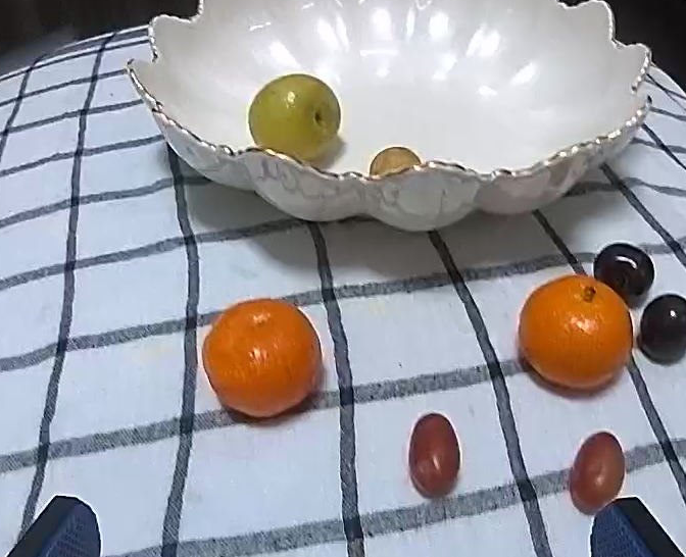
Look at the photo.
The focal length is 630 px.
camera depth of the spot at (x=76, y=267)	29 cm
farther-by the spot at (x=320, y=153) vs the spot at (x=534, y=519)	12 cm
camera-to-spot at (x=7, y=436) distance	23 cm
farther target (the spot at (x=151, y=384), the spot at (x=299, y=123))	The spot at (x=299, y=123)
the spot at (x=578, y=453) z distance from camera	21 cm
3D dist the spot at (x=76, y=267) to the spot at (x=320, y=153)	14 cm
